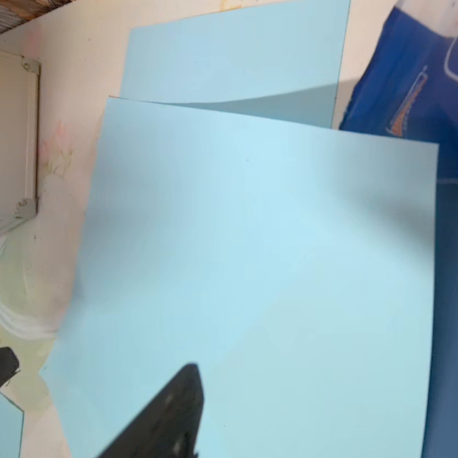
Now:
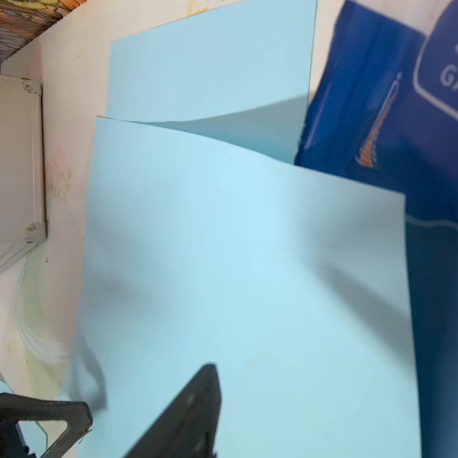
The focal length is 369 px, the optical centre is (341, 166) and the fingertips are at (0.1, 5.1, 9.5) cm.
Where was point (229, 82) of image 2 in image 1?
[259, 69]
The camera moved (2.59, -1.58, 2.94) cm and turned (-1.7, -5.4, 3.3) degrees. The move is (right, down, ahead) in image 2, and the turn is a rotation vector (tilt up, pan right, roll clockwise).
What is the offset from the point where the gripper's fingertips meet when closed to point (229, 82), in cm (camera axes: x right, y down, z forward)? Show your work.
In image 1: (259, 69)
Lens distortion: small
Corrected for the turn = (259, 69) rotated by (1.7, 5.4, -3.3) degrees = (289, 63)
Shift in x = 289 − 229 = 60 px
Pixels from centre = 289 − 341 = -52 px
Depth = (focal length × move right − pixels from centre × move ahead) ÷ shift = (369 × 2.59 − (-52) × 2.94) ÷ 60 = (955.71 − (-152.88)) ÷ 60 = 1108.59 ÷ 60 = 18.5 cm
Right of the camera ≈ -5.6 cm
Down from the camera ≈ -4.0 cm
Offset = (right, down, depth) − fingertips = (-5.6, -4.0, 18.5) − (0.1, 5.1, 9.5) = (-5.7, -9.1, 9.0) cm
Between the fingers? no
